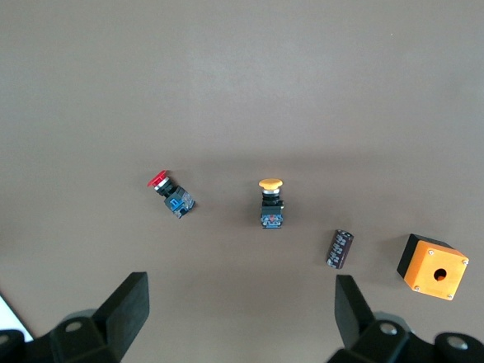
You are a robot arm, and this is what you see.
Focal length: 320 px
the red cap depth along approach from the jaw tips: 35 cm
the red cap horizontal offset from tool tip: left by 16 cm
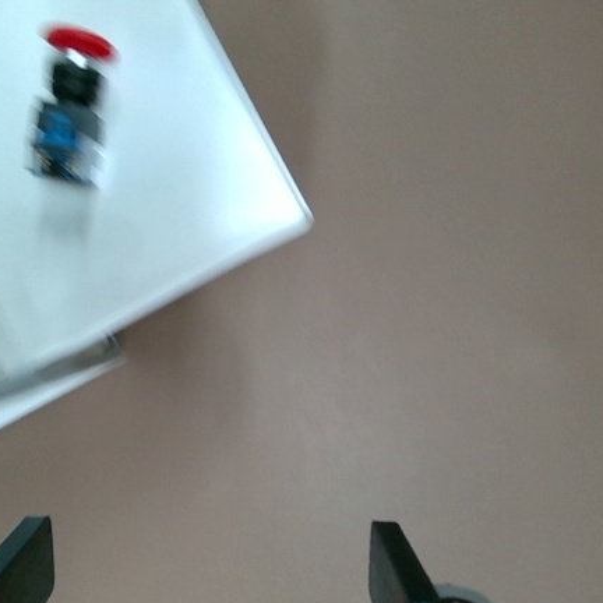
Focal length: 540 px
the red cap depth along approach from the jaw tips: 19 cm
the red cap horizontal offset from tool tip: left by 9 cm
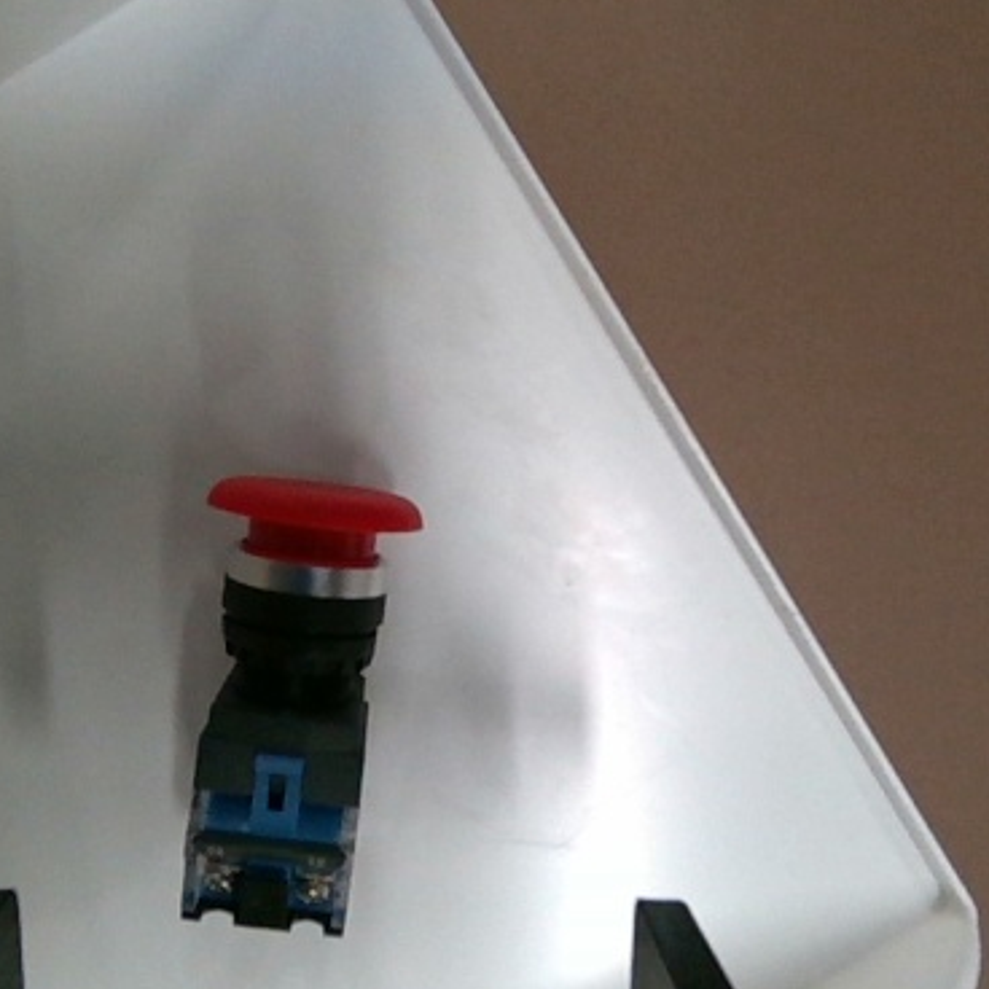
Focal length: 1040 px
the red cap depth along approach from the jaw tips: 3 cm
